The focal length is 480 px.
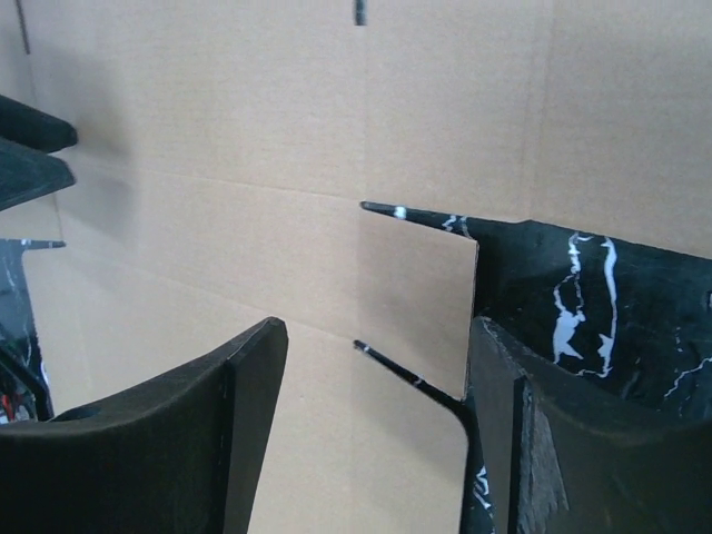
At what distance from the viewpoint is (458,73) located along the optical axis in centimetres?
14.8

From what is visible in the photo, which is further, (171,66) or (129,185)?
(129,185)

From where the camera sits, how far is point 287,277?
8.59 inches

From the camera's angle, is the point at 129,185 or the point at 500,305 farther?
the point at 129,185

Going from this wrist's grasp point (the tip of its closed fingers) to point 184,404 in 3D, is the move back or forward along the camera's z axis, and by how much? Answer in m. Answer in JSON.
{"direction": "back", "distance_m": 0.067}

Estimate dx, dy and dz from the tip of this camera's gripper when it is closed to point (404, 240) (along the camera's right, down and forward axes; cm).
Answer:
(1.2, -2.9, 2.6)

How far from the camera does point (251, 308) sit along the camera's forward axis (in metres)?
0.239

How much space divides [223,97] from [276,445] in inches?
6.80

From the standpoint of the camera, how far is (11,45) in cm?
32.4

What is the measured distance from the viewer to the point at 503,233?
151 millimetres

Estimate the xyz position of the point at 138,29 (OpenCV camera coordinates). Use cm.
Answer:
(-10.3, -11.3, 24.0)

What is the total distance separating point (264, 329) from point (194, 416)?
0.166 feet

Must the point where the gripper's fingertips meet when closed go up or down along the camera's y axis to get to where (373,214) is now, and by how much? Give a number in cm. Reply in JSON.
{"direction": "up", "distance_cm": 3.9}

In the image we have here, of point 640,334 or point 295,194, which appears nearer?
point 640,334

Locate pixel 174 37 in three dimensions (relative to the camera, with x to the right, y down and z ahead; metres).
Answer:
(-0.081, -0.104, 0.225)

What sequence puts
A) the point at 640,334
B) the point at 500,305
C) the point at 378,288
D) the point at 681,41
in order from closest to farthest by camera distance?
the point at 681,41, the point at 640,334, the point at 500,305, the point at 378,288

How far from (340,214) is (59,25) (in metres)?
0.215

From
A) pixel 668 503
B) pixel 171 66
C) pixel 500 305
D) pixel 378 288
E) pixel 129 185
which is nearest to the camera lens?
pixel 668 503

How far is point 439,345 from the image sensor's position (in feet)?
0.580

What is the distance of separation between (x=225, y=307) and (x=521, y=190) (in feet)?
0.542

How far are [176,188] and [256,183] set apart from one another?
0.060 meters

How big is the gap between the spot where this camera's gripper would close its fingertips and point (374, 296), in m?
0.042

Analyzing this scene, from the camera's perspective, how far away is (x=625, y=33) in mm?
118

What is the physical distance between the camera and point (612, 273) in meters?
0.134

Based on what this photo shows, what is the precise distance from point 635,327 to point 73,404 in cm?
43.4

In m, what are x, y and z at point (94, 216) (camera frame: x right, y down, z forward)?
(-0.161, -0.031, 0.313)

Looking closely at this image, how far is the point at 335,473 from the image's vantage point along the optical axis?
0.232m
